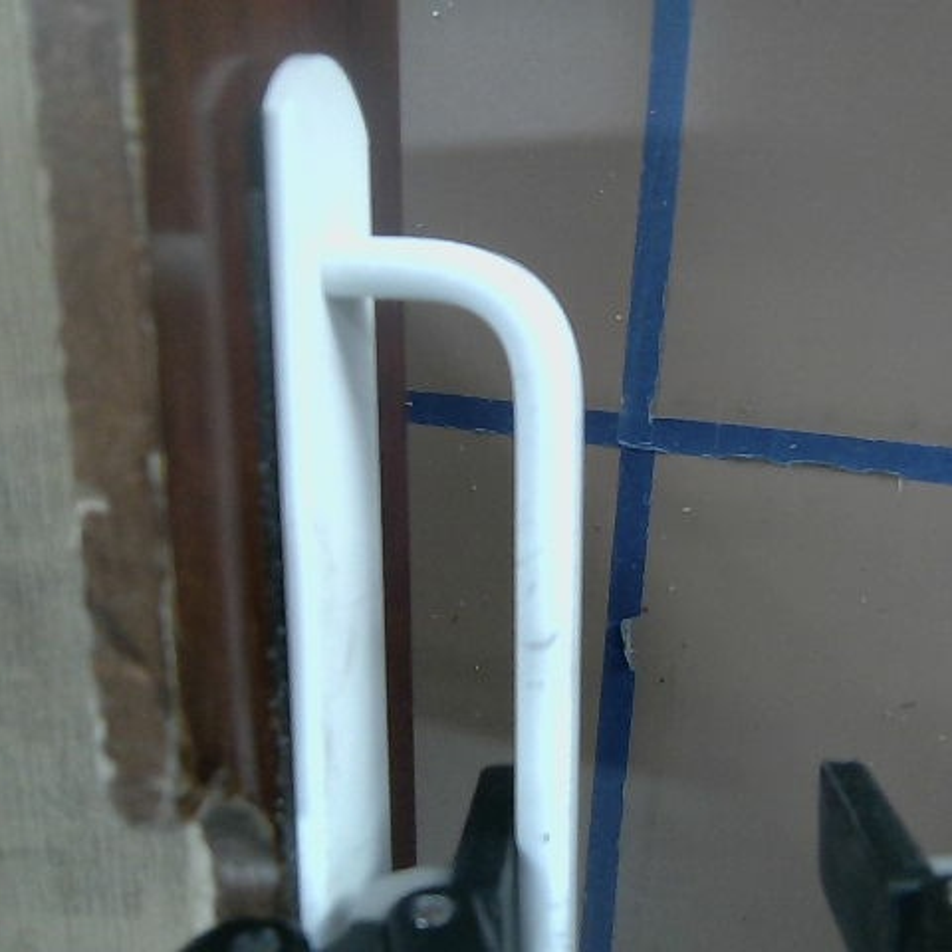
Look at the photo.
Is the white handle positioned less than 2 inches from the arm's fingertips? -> no
